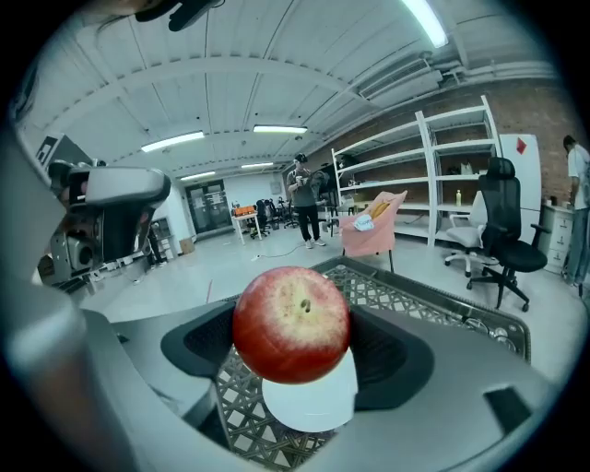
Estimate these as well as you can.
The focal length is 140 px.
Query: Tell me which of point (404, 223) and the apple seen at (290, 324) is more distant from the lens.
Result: Point (404, 223).
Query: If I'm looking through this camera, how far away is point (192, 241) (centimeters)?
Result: 367.6 cm.
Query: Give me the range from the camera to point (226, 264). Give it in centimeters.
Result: 233.9 cm.
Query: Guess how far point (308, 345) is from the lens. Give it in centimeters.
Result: 6.2 cm.
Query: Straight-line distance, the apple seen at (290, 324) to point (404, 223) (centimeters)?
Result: 288.7 cm.
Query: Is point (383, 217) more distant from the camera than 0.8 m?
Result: Yep.
